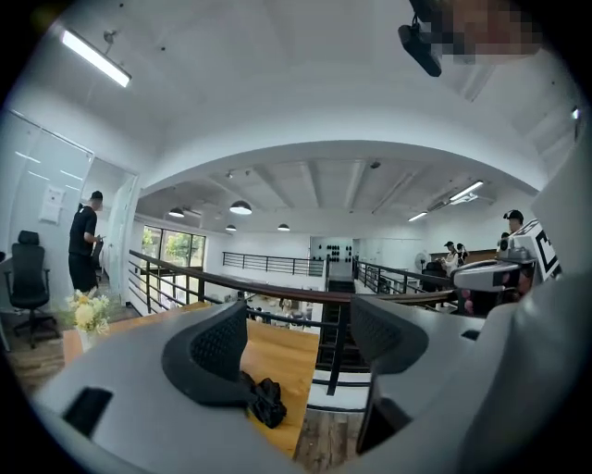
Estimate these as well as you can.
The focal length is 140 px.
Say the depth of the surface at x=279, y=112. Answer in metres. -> Roughly 1.197 m.
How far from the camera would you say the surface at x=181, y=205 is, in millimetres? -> Roughly 4612 mm.
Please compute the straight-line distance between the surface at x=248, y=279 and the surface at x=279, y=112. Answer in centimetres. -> Roughly 767.1 cm.
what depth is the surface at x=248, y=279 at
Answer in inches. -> Roughly 290.7 in.
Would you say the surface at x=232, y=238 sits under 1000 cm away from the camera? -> Yes.
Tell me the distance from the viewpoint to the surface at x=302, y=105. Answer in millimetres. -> Roughly 1147 mm.
